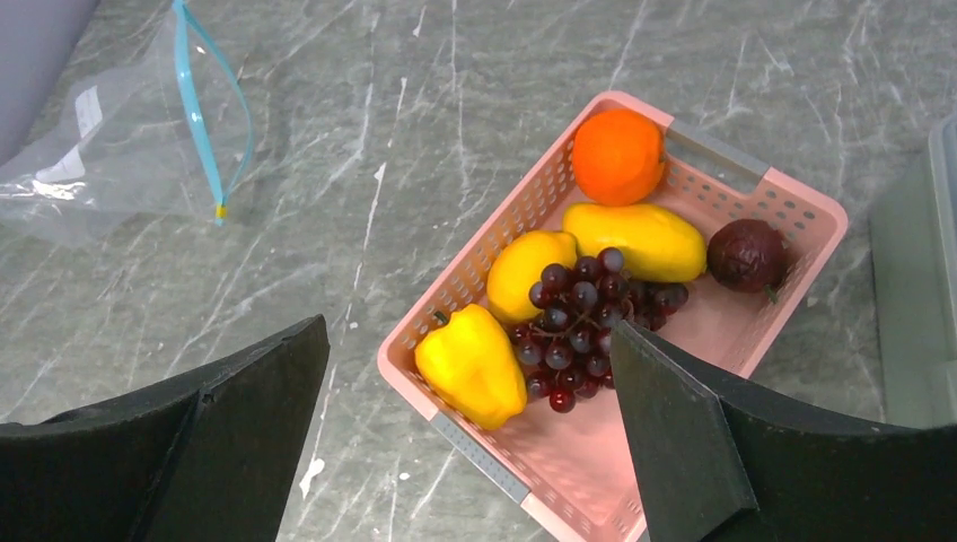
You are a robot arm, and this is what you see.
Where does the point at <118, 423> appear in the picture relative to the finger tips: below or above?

Below.

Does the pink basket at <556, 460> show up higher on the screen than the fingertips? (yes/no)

No.

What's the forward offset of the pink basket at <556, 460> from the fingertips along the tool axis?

52 mm.

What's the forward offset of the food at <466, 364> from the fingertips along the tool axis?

96 mm.

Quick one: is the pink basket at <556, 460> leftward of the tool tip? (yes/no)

No.

